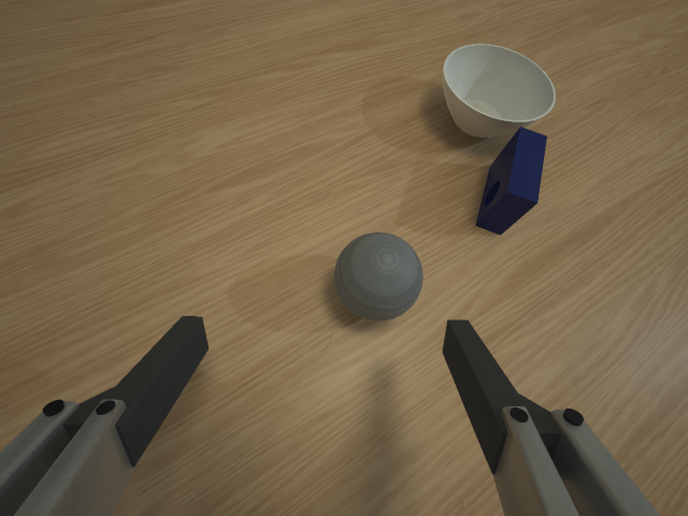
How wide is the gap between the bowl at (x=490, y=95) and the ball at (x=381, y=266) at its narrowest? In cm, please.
13.9 centimetres

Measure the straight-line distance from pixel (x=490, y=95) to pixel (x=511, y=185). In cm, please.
15.4 centimetres

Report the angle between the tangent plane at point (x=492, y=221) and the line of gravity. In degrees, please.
0°

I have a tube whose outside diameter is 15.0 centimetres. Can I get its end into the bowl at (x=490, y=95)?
No

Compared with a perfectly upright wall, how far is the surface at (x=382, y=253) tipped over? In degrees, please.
81°

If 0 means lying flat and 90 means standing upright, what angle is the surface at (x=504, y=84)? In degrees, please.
56°

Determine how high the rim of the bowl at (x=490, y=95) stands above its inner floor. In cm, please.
4.0 centimetres

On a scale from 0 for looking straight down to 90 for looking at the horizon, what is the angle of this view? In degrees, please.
25°

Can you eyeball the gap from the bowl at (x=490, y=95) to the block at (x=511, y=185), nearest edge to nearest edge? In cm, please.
0.9 centimetres

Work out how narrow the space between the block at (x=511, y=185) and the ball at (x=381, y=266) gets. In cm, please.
8.1 centimetres

